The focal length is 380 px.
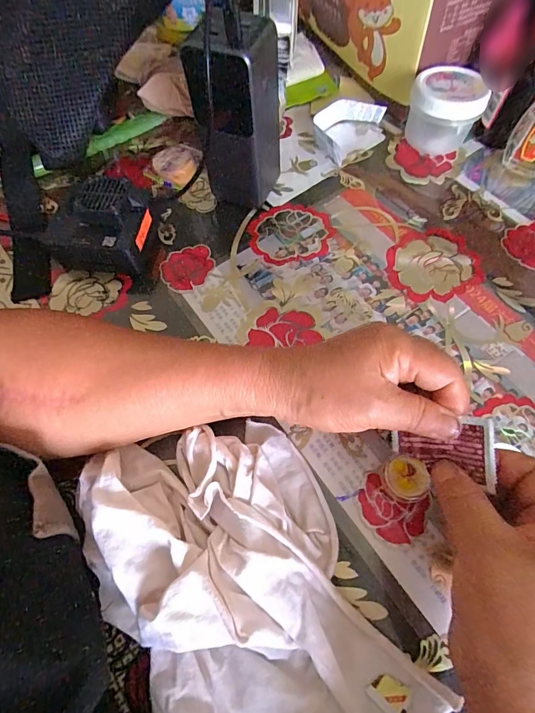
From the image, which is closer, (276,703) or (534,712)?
(534,712)

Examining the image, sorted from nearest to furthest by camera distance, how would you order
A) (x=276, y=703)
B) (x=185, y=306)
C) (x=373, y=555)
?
(x=276, y=703) < (x=373, y=555) < (x=185, y=306)

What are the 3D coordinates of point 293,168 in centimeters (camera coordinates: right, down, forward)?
(2.6, -18.6, 37.5)

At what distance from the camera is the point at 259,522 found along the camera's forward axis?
216 mm

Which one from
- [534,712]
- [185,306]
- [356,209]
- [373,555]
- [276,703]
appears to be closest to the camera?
[534,712]

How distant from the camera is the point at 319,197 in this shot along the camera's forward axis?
1.179 feet

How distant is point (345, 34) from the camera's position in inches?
15.37

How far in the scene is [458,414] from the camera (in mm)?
204

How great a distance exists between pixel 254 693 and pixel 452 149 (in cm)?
46.1

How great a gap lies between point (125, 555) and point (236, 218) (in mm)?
284

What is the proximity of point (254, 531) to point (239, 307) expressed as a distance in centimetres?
17.1

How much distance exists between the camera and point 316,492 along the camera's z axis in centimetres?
24.6

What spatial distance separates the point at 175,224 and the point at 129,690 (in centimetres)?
34.2

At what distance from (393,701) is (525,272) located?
312mm

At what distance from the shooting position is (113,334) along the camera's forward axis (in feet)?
0.764

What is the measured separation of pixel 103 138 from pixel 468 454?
0.443 m

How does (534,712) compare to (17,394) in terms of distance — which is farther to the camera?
(17,394)

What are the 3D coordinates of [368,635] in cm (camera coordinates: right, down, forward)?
(5.5, 15.1, 20.5)

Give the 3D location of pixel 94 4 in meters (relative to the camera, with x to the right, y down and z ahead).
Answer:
(-0.189, -0.384, 0.413)

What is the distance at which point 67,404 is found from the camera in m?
0.218

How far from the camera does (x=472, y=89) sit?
13.22 inches

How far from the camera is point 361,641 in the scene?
0.205 meters
